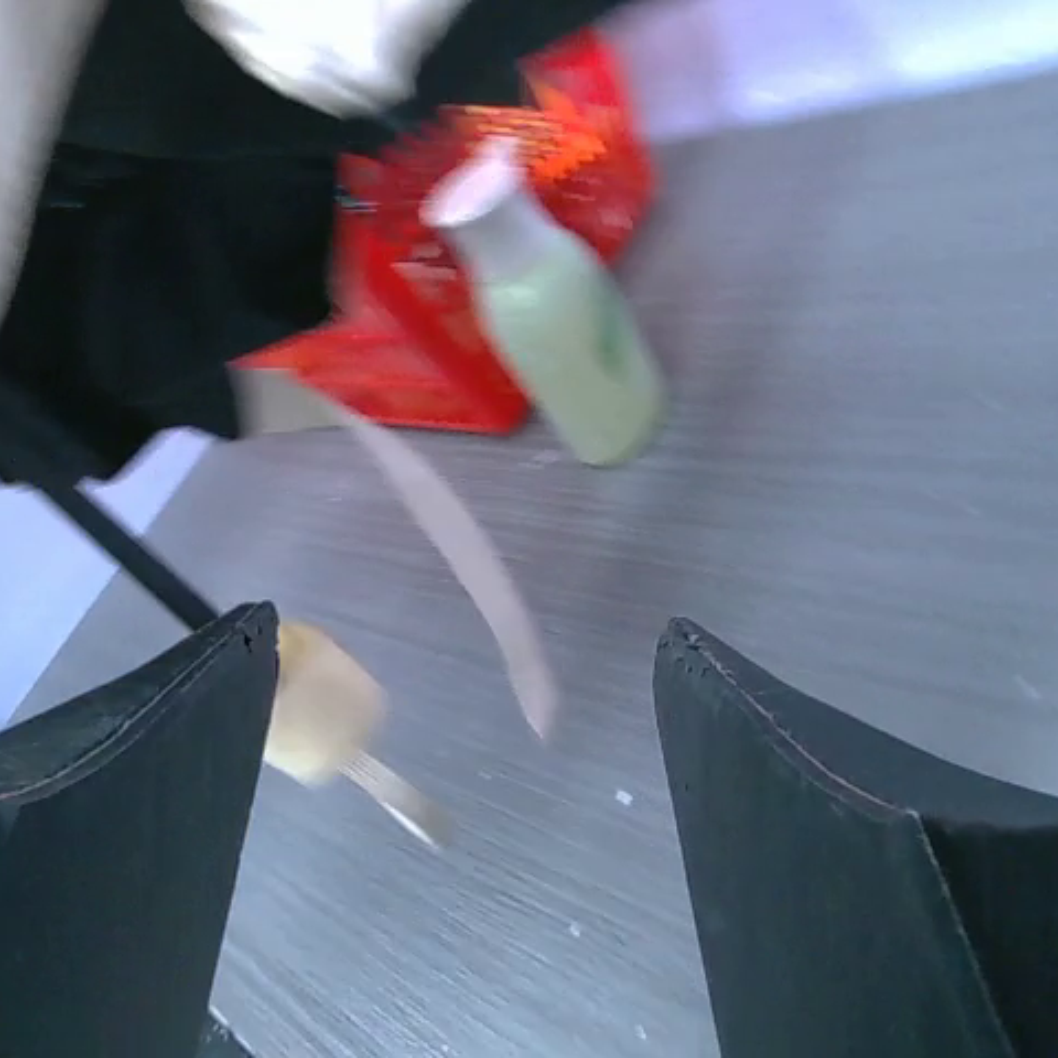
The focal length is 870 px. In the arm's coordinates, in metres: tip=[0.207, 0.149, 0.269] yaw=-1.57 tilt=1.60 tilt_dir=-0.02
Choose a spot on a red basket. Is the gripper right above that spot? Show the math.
Red basket: at (430, 353)
Going straight down, the gripper lands at: (846, 978)
Gap right in the image ≈ -0.127 m
Gap up in the image ≈ 0.341 m
Image right, in the arm's axes = (cos(yaw), sin(yaw)) = (cos(-1.57), sin(-1.57)) = (0.001, -1.000)
Image up, in the arm's axes = (-sin(yaw), cos(yaw)) = (1.000, 0.001)
Move = gap right × image right + gap up × image up = -0.127 × (0.001, -1.000) + 0.341 × (1.000, 0.001) = (0.341, 0.127) m
Target = tip + move = (0.207, 0.149) + (0.341, 0.127) = (0.548, 0.276) m
Length of the move = √(0.341² + 0.127²) = 0.364 m
Lined up (within 0.02 m)? 0.364 ≥ 0.02, so no
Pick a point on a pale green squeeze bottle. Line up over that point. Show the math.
Pale green squeeze bottle: at (563, 331)
Going straight down, the gripper lands at: (846, 978)
Gap right in the image ≈ -0.039 m
Gap up in the image ≈ 0.296 m
Image right, in the arm's axes = (cos(yaw), sin(yaw)) = (cos(-1.57), sin(-1.57)) = (0.001, -1.000)
Image up, in the arm's axes = (-sin(yaw), cos(yaw)) = (1.000, 0.001)
Move = gap right × image right + gap up × image up = -0.039 × (0.001, -1.000) + 0.296 × (1.000, 0.001) = (0.296, 0.039) m
Target = tip + move = (0.207, 0.149) + (0.296, 0.039) = (0.503, 0.188) m
Length of the move = √(0.296² + 0.039²) = 0.299 m
Lined up before moving (within 0.02 m)? 0.299 ≥ 0.02, so no
